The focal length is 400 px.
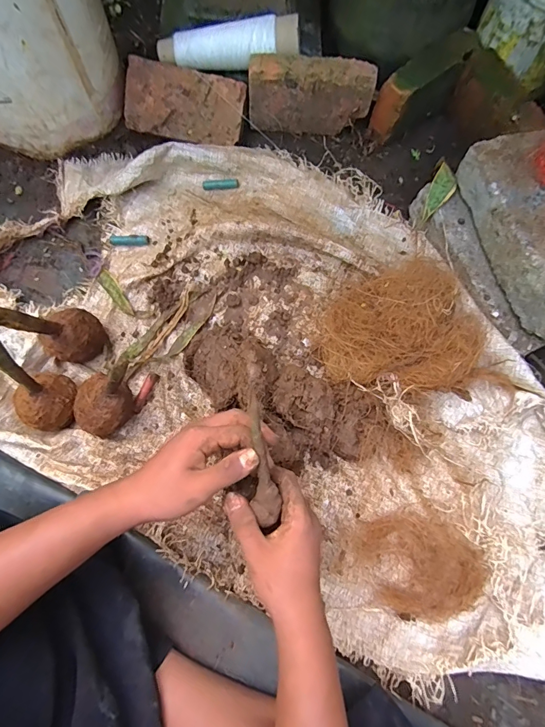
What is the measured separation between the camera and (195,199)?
2.155 feet

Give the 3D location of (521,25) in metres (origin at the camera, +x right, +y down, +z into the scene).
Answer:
(0.378, -0.512, 0.603)

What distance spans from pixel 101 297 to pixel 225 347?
22.4 cm

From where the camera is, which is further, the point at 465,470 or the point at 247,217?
the point at 247,217

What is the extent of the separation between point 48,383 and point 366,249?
0.497 m

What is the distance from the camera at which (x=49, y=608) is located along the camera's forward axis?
365mm

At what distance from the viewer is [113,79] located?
65.4 centimetres

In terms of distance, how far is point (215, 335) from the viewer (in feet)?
1.805

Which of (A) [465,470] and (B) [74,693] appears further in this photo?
(A) [465,470]

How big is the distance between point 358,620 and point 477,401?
12.91 inches

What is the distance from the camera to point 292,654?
0.323m

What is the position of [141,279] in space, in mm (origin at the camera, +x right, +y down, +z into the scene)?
(-199, -127, 606)

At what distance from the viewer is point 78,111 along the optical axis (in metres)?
0.628

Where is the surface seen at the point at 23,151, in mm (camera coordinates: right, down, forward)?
(-416, -353, 664)

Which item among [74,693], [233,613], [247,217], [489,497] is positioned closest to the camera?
[74,693]

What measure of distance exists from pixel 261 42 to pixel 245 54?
0.096ft

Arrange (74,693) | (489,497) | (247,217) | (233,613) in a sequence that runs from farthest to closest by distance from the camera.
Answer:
(247,217) → (489,497) → (233,613) → (74,693)

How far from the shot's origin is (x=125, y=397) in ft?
1.652

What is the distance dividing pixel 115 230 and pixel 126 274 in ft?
0.275

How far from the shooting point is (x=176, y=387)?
0.560 meters

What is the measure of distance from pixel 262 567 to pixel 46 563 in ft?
0.564

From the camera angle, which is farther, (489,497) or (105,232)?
(105,232)

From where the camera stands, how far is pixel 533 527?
521mm
